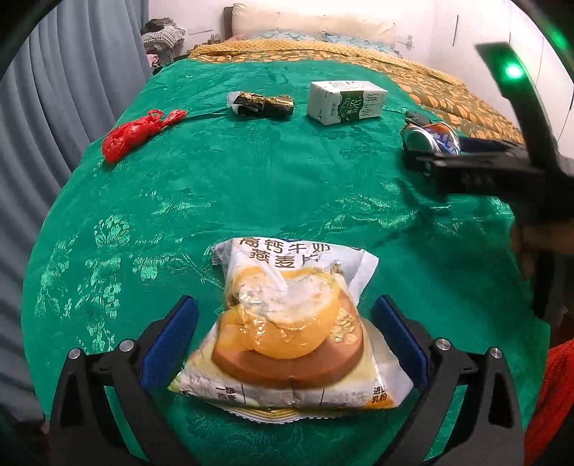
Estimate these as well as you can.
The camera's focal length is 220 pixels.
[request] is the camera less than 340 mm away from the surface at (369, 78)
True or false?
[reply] False
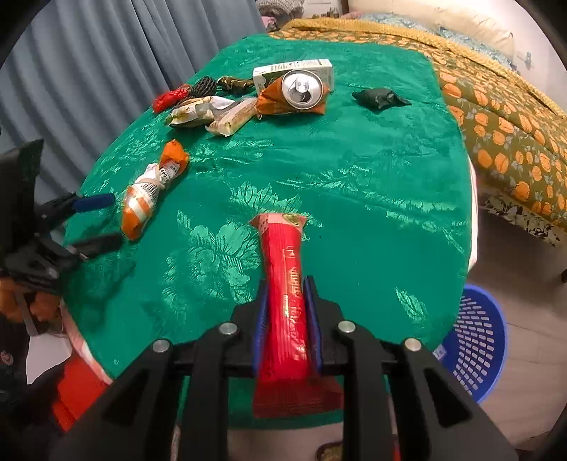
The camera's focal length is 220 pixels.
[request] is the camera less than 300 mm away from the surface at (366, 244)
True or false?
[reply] True
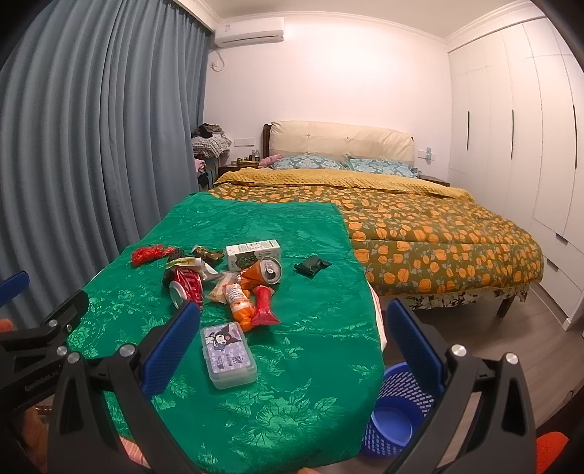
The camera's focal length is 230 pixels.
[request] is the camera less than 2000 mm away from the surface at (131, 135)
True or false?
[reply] True
